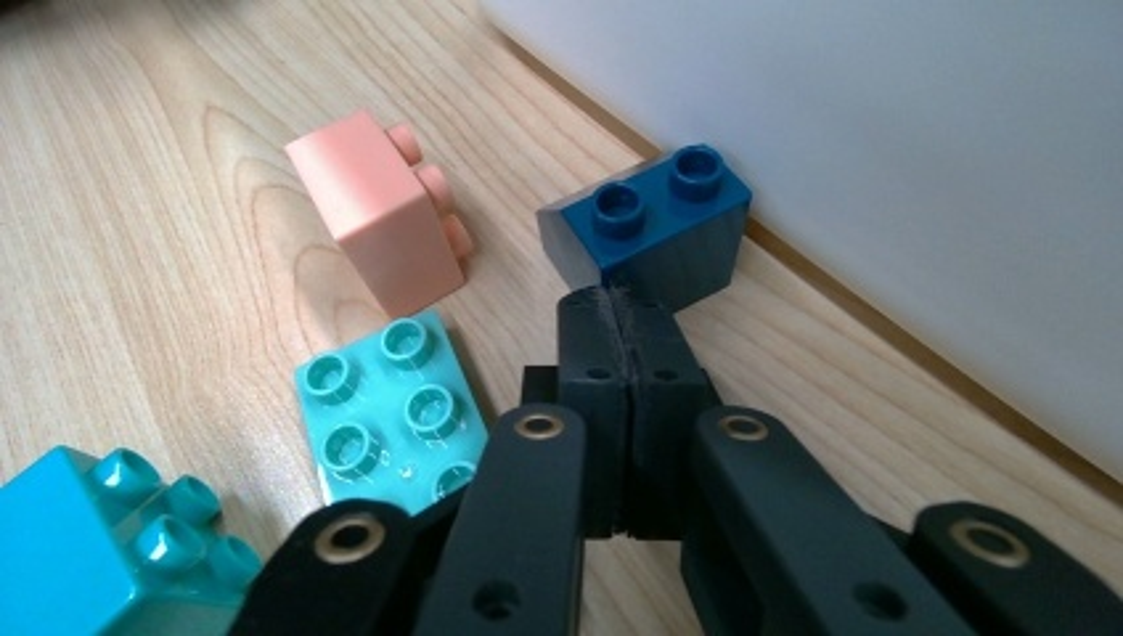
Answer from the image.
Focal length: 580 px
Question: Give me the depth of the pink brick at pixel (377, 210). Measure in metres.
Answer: It's 0.107 metres away.

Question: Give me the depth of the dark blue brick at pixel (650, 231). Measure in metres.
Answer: It's 0.094 metres away.

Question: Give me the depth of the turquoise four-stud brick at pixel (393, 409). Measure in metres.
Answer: It's 0.110 metres away.

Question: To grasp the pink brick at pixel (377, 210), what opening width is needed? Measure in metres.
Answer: Somewhere near 0.025 metres.

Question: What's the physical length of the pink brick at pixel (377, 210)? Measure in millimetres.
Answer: About 43 millimetres.

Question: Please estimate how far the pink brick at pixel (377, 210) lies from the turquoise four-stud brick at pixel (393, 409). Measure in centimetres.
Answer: They're about 3.8 centimetres apart.

